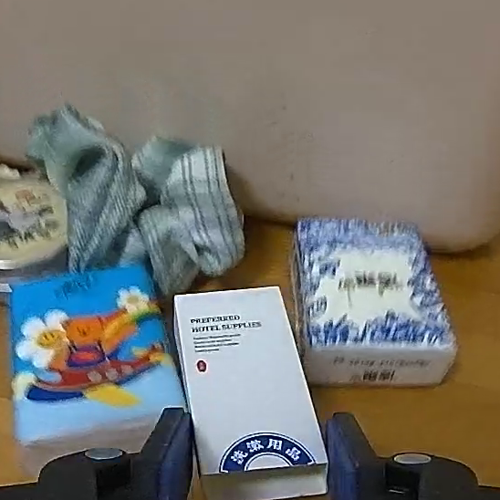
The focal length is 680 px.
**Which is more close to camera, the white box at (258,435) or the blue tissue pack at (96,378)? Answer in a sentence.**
The white box is closer.

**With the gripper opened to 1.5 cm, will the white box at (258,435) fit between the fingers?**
nope

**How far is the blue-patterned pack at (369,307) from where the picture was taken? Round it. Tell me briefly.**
Looks like 21 cm.

